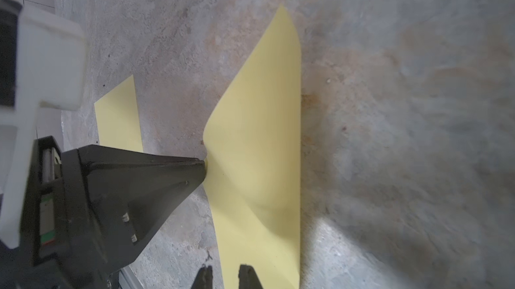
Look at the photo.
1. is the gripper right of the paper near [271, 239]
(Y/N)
N
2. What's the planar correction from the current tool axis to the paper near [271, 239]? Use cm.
2.8 right and 2.2 down
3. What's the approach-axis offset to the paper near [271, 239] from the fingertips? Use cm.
3.9
